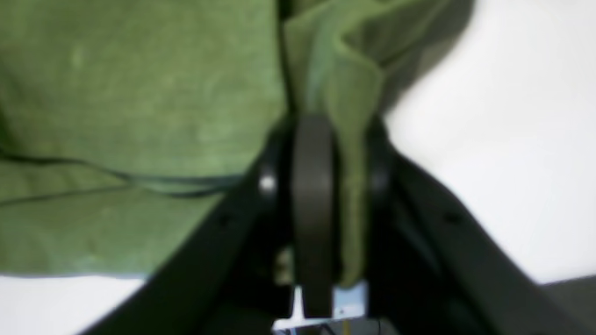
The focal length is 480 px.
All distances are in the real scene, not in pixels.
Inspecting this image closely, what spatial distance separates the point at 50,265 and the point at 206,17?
10.3cm

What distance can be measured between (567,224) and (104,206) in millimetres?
152

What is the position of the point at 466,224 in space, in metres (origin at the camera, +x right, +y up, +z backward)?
(0.029, -0.010, -0.080)

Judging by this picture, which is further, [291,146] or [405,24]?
[405,24]

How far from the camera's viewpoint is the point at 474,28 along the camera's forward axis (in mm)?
149

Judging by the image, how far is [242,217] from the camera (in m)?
0.086

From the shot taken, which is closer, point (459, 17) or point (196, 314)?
point (196, 314)

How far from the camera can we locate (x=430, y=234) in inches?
3.04

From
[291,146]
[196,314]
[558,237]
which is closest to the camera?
[196,314]

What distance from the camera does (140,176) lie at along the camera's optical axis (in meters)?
0.162

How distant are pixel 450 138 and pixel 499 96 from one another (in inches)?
0.78

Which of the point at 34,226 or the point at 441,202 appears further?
the point at 34,226

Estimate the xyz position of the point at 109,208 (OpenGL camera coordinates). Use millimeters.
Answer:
(-64, -14, -170)

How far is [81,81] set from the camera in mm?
168

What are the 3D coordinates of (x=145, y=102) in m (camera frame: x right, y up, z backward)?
(-0.048, 0.021, -0.159)

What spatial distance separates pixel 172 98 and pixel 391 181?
0.089 m

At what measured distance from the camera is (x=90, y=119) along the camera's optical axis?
16.5cm

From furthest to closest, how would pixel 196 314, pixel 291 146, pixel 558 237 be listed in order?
pixel 558 237
pixel 291 146
pixel 196 314

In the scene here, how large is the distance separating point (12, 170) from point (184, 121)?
2.86 inches

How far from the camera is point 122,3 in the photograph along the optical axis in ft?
0.546

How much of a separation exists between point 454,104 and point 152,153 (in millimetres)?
97

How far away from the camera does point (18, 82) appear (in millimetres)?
178

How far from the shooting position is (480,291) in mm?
64
